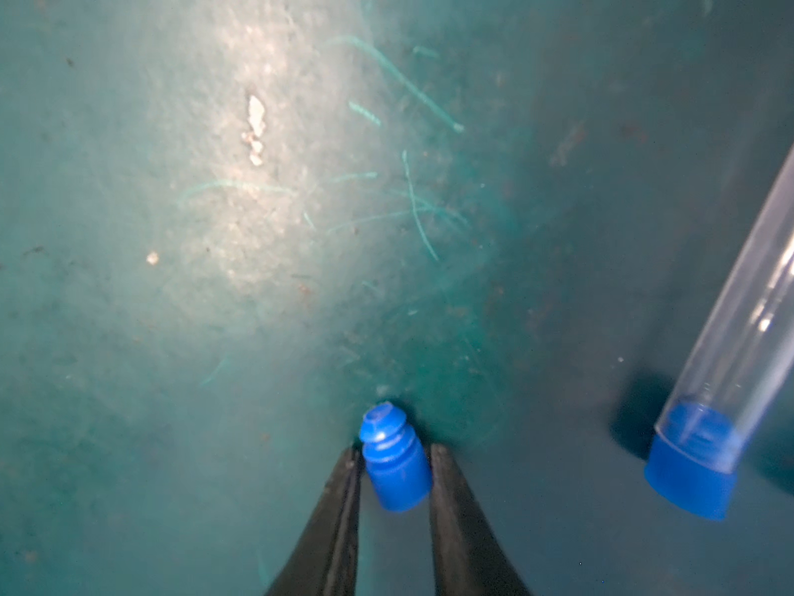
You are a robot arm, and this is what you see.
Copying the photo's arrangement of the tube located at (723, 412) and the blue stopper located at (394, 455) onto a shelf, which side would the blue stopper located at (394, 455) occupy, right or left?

left

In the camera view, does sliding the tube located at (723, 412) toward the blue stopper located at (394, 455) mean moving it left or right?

left

